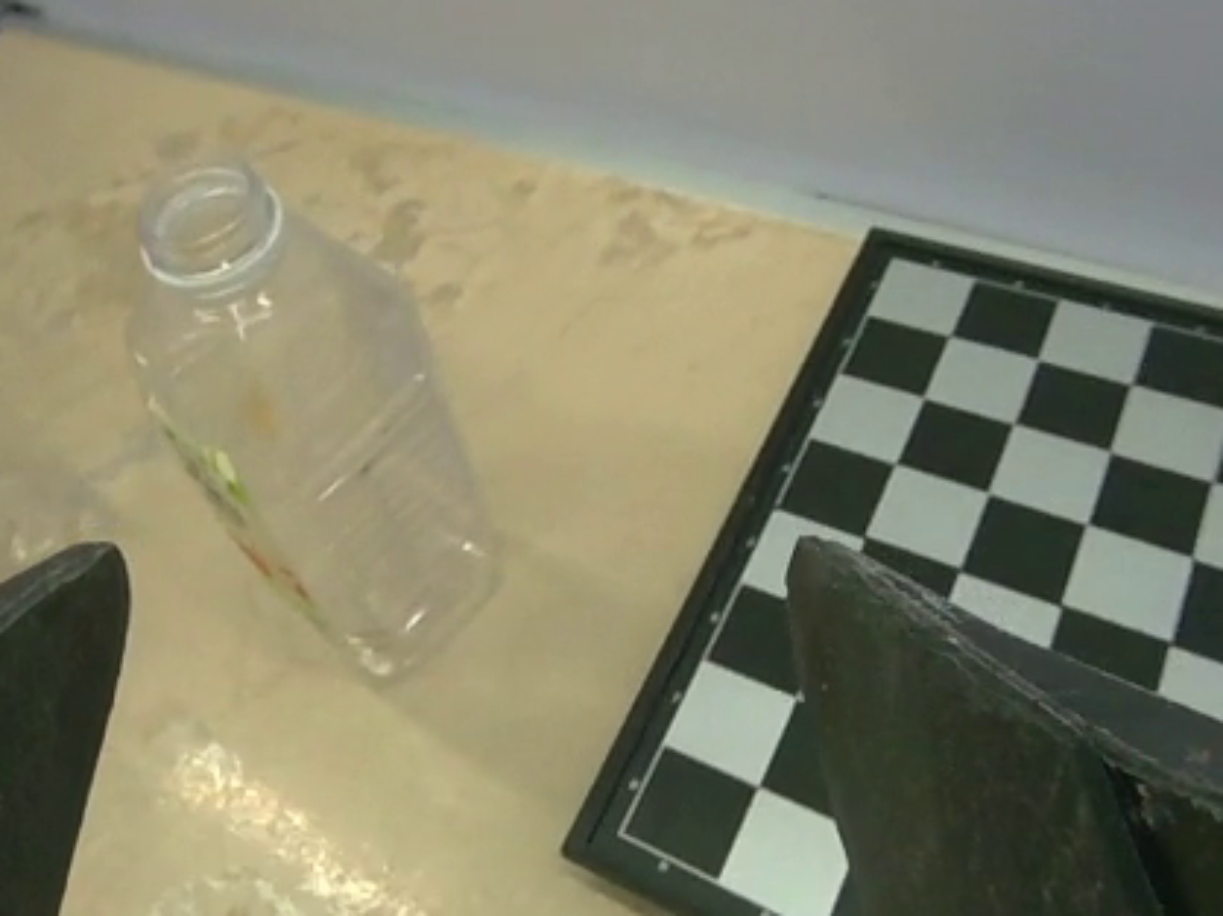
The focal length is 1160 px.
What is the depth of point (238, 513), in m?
0.367
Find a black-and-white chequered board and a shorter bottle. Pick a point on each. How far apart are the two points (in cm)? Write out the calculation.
Black-and-white chequered board: at (1127, 475), depth ≈ 43.2 cm
Shorter bottle: at (282, 358), depth ≈ 32.7 cm
Difference in the image plane ≈ 30.5 cm
Depth difference = 43.2 - 32.7 = 10.5 cm
Total distance = sqrt(difference in the image plane^2 + depth difference^2) = sqrt(30.5^2 + 10.5^2) = 32.3 cm
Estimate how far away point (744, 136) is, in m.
0.585
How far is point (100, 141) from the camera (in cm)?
71.8
